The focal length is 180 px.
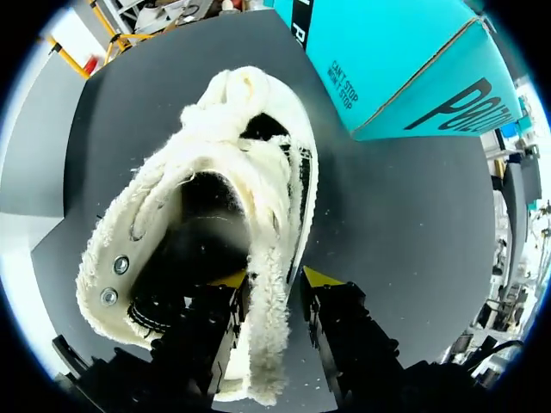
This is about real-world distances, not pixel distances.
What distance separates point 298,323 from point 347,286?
7.6cm

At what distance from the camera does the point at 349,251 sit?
0.14 meters

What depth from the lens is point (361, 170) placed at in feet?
0.49

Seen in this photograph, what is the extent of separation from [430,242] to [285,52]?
0.28 metres

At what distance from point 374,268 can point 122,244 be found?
7.21 inches

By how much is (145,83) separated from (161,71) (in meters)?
0.03

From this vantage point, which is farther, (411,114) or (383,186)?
(383,186)

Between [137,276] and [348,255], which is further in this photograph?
[348,255]

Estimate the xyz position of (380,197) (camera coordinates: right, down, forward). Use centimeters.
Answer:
(9.6, -0.7, 14.9)

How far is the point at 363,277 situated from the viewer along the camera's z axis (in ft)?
0.46

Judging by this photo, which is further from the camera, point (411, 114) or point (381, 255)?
point (381, 255)

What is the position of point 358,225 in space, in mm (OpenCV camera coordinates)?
(70, 18, 145)

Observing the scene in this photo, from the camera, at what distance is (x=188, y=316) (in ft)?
0.19

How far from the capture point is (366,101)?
0.10 meters

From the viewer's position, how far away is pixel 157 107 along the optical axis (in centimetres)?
14.4

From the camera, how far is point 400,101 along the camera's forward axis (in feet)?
0.27

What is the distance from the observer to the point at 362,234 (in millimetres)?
145

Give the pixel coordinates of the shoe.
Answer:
[256, 184]
